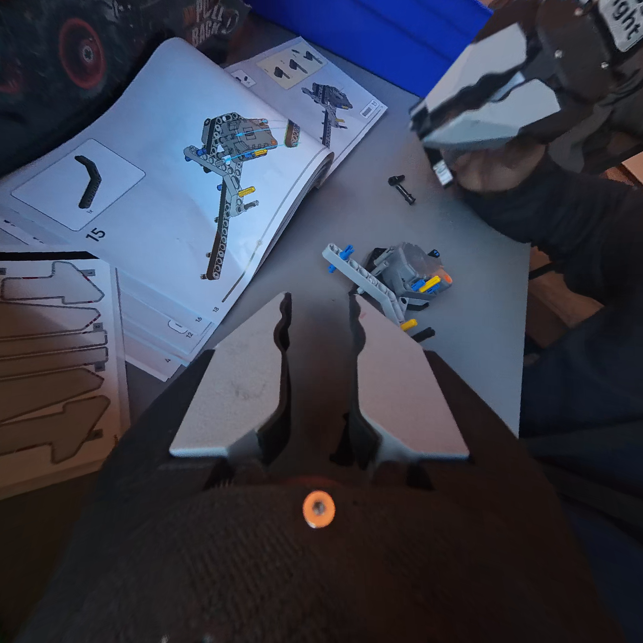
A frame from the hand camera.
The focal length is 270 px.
the spot at pixel x=338, y=373 depth estimate:
17.6 cm
farther target (the spot at pixel x=589, y=236, the spot at pixel x=190, y=300):
the spot at pixel x=589, y=236
distance from camera to the spot at pixel x=557, y=93:
18.3 cm
